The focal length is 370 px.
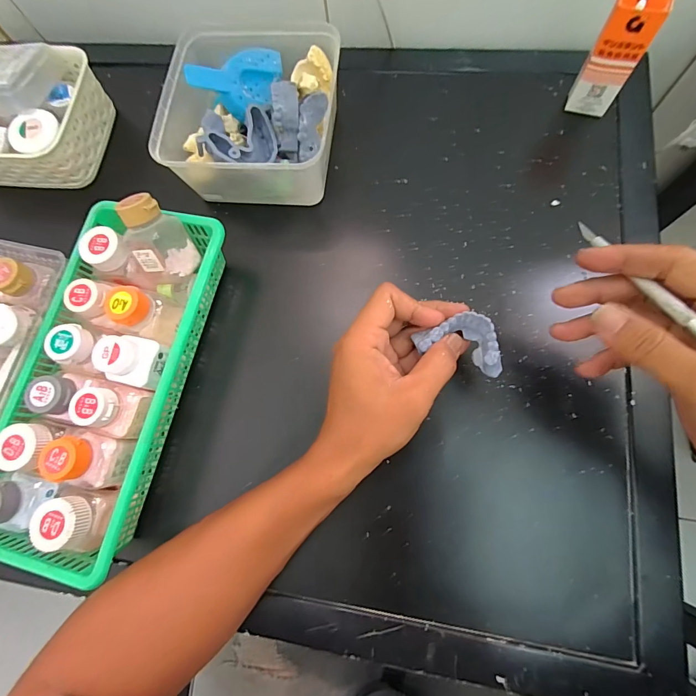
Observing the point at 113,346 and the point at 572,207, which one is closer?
the point at 113,346

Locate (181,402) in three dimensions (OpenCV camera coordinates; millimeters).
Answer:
(-156, 51, 349)

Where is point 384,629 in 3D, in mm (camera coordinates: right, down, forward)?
(28, 217, 287)

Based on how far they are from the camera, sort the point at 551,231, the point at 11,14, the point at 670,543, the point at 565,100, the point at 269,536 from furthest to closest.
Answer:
the point at 11,14 > the point at 565,100 > the point at 551,231 > the point at 670,543 > the point at 269,536

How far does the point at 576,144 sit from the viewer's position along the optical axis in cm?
37.8

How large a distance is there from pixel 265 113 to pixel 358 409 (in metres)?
0.30

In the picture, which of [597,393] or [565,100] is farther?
[565,100]

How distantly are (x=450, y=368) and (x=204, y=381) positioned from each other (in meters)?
0.24

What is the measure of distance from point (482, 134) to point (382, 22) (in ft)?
0.57

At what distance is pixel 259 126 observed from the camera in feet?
1.19

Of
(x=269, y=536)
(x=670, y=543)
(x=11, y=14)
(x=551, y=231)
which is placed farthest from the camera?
(x=11, y=14)

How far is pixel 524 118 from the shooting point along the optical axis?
39.1 centimetres

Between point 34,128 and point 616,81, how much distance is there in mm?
572

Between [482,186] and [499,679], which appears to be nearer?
[499,679]

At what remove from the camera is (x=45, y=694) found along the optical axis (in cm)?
22.7

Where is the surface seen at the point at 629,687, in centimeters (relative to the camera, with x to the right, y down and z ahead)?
(19.7, 23.8, 26.1)

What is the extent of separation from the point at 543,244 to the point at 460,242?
7.6 centimetres

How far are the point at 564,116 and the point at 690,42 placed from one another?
16.2 cm

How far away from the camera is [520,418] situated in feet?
1.03

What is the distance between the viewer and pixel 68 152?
0.39 meters

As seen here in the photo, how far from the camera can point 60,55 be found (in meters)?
0.40

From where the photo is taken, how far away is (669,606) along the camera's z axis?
27.3 cm

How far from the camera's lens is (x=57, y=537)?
259 millimetres
